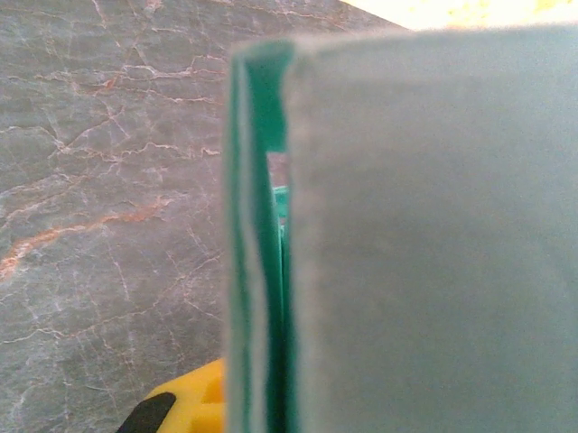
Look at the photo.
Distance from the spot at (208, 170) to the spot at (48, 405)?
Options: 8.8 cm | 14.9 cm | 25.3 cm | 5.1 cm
14.9 cm
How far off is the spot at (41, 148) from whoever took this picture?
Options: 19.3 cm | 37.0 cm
19.3 cm
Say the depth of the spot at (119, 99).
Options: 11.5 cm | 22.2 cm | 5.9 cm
22.2 cm
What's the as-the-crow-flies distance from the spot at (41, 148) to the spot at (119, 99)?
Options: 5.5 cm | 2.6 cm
5.5 cm
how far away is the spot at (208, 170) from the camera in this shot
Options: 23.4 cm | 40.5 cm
23.4 cm
